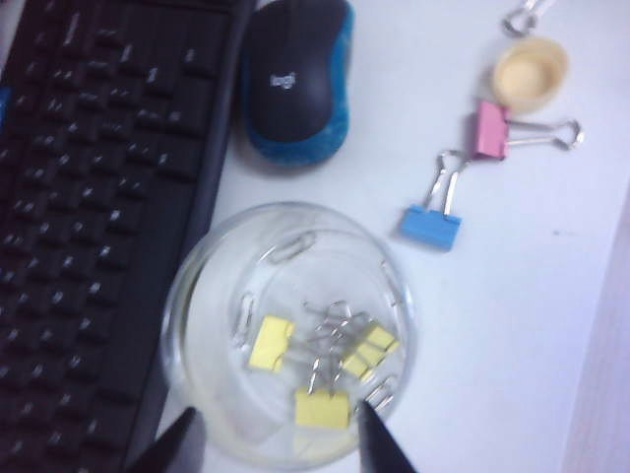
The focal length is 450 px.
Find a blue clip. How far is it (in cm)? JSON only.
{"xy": [431, 225], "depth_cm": 21.4}
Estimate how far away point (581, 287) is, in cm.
20.2
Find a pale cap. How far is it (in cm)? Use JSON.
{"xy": [530, 74], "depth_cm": 21.5}
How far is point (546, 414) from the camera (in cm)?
19.7
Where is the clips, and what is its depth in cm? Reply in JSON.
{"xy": [322, 409], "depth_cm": 21.7}
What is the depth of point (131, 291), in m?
0.230
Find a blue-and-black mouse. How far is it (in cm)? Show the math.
Pixel: (296, 80)
Endpoints: (241, 79), (345, 83)
Apparent size = sqrt((345 - 241)^2 + (83 - 79)^2) = 104 px
Real size: about 5.3 cm
Distance from the camera = focal length * real size / apparent size = 450 * 5.3 / 104 = 22.9 cm
